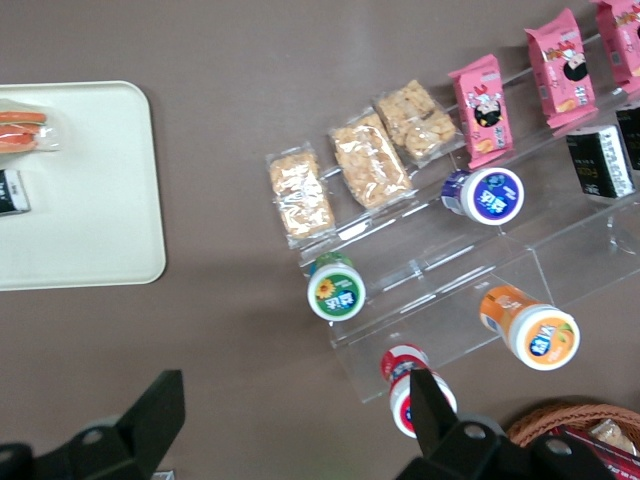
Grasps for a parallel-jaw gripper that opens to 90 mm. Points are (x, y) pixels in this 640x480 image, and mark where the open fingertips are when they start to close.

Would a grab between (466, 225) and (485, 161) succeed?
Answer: Yes

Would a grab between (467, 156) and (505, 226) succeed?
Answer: Yes

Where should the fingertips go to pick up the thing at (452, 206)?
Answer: [[476, 231], [486, 158]]

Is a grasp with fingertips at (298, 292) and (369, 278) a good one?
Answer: Yes

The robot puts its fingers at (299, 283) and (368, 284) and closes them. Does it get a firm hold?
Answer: Yes

